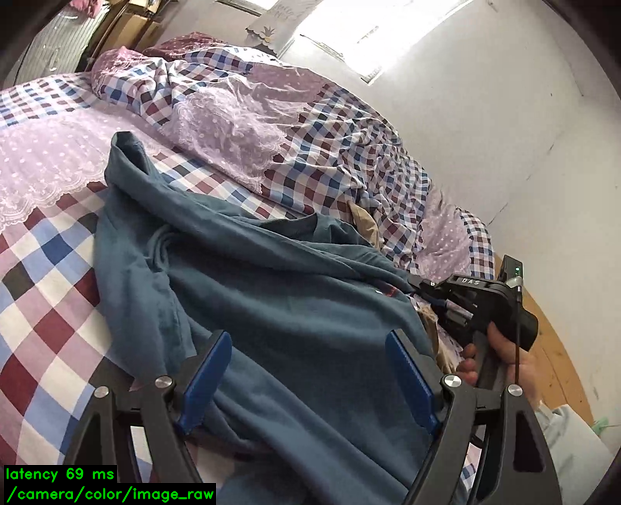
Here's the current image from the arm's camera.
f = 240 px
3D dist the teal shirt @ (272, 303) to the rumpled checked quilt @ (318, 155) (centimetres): 42.2
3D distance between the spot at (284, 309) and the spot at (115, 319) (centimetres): 13.8
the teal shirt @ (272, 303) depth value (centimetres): 20.6
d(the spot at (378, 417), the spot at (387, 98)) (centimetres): 122.6
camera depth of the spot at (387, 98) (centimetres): 88.0
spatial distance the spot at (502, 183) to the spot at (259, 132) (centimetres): 151.3
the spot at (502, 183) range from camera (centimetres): 106.4
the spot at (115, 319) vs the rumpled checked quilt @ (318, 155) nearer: spot at (115, 319)
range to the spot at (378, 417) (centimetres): 18.5
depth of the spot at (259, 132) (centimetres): 42.8
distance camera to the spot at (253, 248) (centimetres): 21.1
